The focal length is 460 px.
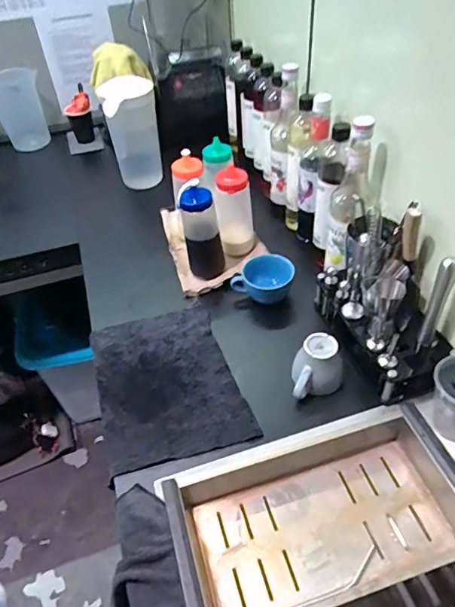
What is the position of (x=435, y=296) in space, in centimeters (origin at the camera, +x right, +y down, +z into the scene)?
(28.7, -1.0, 63.4)

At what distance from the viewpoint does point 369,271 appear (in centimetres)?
74.1

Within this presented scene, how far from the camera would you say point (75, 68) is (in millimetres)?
1492

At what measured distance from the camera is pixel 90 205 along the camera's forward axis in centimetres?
116.4

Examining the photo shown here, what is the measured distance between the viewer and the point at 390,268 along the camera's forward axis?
0.690 m

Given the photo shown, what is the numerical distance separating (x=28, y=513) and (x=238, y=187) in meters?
1.366

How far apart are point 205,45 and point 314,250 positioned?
78.7 cm

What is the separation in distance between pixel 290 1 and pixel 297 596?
1.430 metres

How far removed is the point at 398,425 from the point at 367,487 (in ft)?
0.331

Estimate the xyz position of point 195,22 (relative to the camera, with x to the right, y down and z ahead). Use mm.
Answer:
(-86, -757, 1239)

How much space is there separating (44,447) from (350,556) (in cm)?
138.7

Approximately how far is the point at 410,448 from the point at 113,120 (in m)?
0.929

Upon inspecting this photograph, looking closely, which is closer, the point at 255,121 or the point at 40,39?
the point at 255,121

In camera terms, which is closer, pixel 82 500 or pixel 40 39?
pixel 40 39

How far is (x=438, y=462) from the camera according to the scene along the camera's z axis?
0.613 meters

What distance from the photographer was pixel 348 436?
675mm

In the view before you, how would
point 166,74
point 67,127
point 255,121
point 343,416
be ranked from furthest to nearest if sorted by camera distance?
point 67,127 → point 166,74 → point 255,121 → point 343,416

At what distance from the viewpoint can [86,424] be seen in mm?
1737

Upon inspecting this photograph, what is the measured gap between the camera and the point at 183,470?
646 millimetres

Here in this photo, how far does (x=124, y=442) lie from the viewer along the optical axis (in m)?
0.686

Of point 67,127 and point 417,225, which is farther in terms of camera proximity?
point 67,127

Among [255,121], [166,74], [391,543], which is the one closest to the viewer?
[391,543]

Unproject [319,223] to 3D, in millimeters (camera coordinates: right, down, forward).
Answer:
(178, -155, 886)
